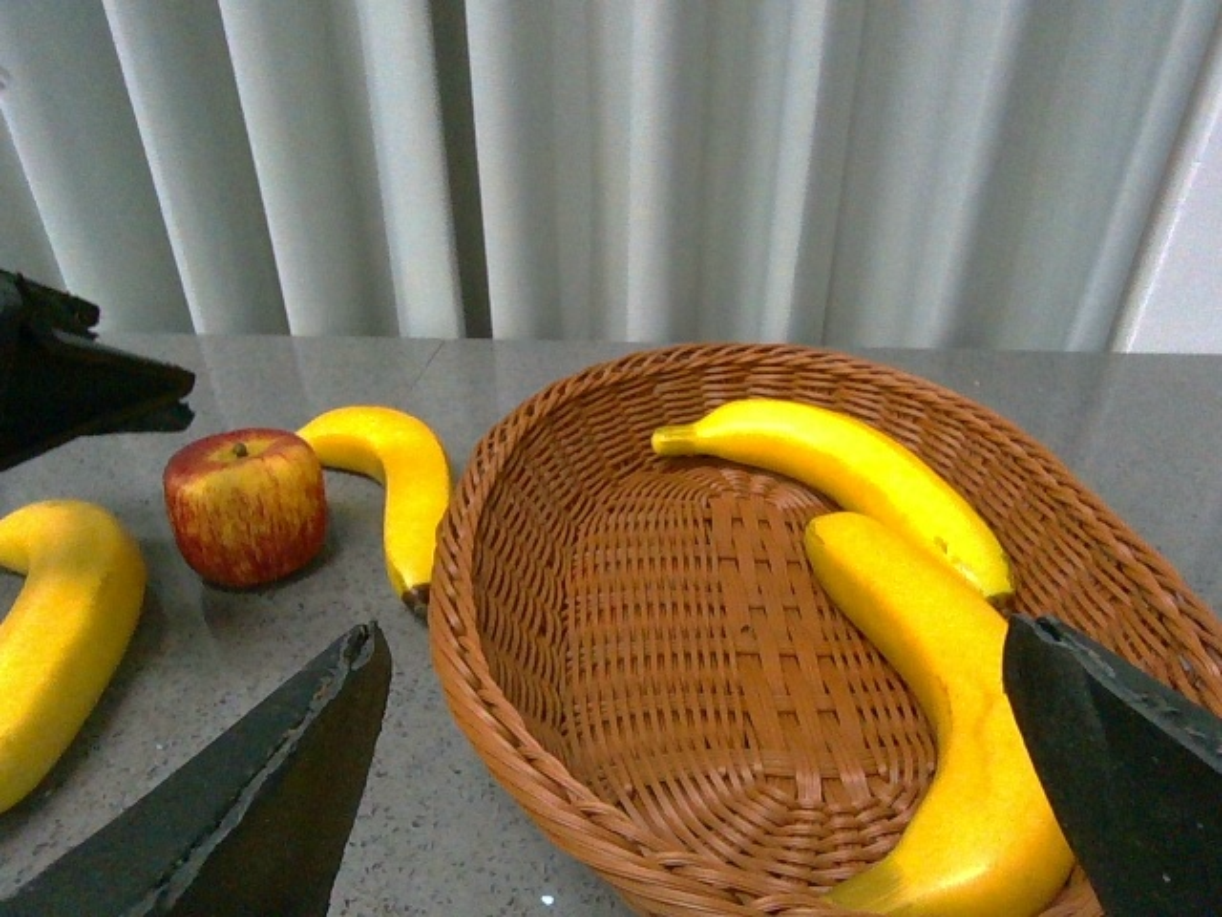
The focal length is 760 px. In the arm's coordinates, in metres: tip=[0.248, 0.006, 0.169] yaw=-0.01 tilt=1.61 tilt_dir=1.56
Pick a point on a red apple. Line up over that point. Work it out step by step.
Red apple: pixel (245, 505)
Going straight down, the gripper lands: below the image
Gap right in the image ≈ -0.172 m
Gap up in the image ≈ 0.205 m
Image right, in the arm's axes = (cos(yaw), sin(yaw)) = (cos(-0.01), sin(-0.01)) = (1.000, -0.010)
Image up, in the arm's axes = (-sin(yaw), cos(yaw)) = (0.010, 1.000)
Move = gap right × image right + gap up × image up = -0.172 × (1.000, -0.010) + 0.205 × (0.010, 1.000) = (-0.170, 0.207) m
Goal = tip + move = (0.248, 0.006) + (-0.170, 0.207) = (0.078, 0.213) m
Length of the move = √((-0.170)² + 0.207²) = 0.268 m
Lined up to begin with (within 0.02 m)? 0.268 ≥ 0.02, so no
